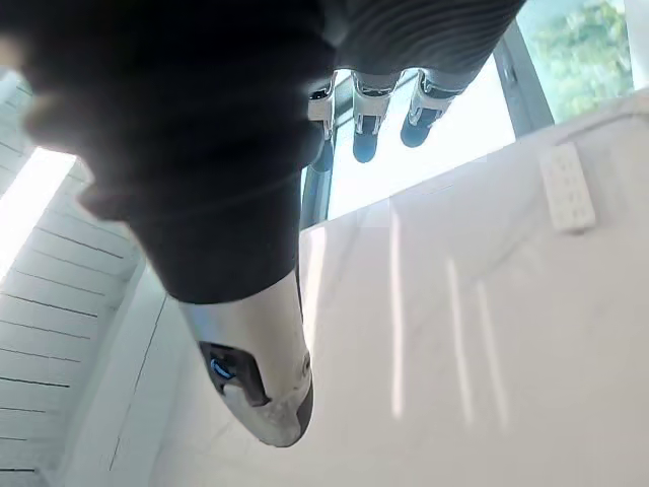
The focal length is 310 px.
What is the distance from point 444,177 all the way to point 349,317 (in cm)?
52.8

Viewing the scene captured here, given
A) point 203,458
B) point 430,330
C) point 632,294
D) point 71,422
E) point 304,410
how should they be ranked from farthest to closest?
point 71,422, point 203,458, point 430,330, point 632,294, point 304,410

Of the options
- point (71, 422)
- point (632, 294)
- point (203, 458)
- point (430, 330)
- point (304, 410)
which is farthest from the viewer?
point (71, 422)

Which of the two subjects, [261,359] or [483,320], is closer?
[261,359]

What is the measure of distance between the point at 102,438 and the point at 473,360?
1.625 meters

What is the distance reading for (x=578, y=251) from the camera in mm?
619

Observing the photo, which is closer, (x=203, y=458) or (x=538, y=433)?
(x=538, y=433)

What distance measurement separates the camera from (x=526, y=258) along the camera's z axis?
0.685 m

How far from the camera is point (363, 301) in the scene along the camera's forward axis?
0.965 metres

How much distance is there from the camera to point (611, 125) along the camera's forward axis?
66.5 cm

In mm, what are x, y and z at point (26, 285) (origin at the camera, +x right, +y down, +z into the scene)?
(-1457, 150, 1532)

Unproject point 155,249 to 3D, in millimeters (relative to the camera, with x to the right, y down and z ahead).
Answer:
(-27, -1, 52)

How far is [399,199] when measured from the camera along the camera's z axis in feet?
3.449

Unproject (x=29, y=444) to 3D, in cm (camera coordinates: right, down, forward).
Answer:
(-133.2, 87.7, 139.2)

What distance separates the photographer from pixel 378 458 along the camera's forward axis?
73.5 centimetres

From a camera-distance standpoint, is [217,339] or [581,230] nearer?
[217,339]

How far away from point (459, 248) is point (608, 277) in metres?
0.302

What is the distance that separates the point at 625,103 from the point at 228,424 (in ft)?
4.593

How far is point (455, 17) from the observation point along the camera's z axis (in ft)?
0.274

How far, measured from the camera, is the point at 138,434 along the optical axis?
1.317 meters

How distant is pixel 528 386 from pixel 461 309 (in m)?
0.201

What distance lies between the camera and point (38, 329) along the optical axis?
1.529 metres

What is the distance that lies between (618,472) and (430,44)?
0.706m
